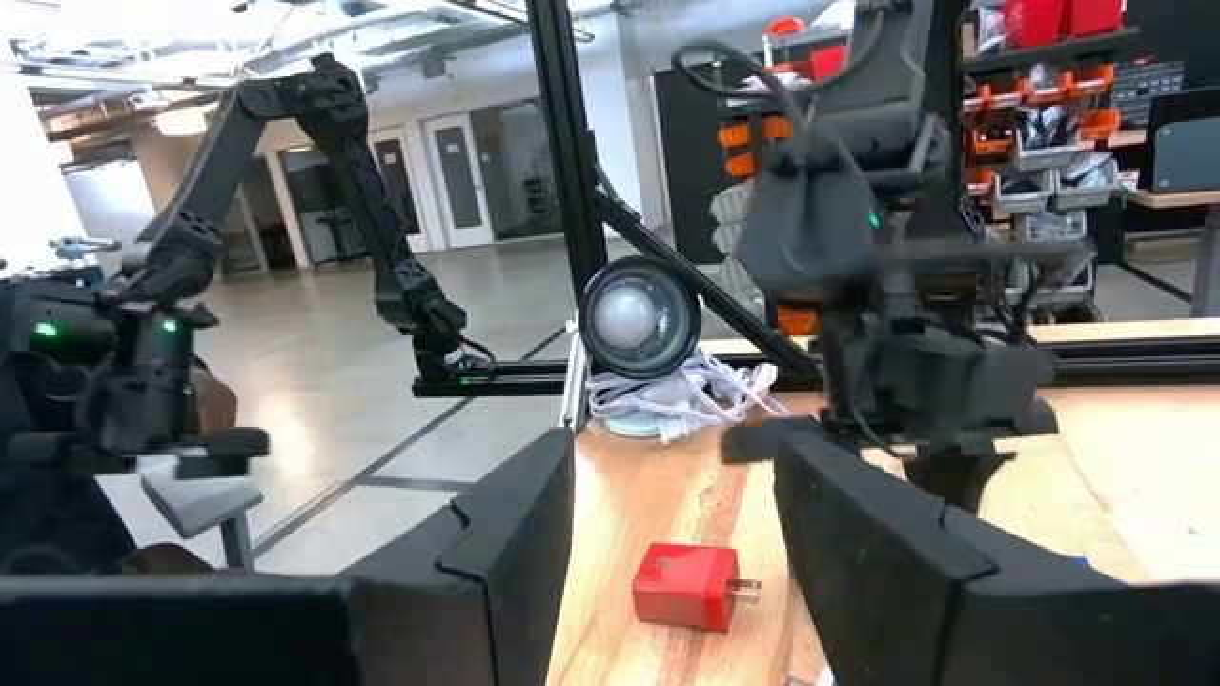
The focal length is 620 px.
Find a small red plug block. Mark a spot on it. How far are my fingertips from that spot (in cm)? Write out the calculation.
Where the fingertips would meet: pixel (671, 448), depth ~ 10.9 cm
Small red plug block: pixel (689, 587), depth ~ 35.6 cm
Ahead = object depth - fingertip depth = 35.6 - 10.9 = 24.7 cm
Right of the fingertips ~ 3.4 cm
Down from the fingertips ~ 12.3 cm
Total distance = sqrt(ahead**2 + right**2 + down**2) = sqrt(24.7**2 + 3.4**2 + 12.3**2) = 27.8 cm
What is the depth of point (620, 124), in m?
5.054
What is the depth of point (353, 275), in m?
5.819
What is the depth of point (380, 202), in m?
0.726
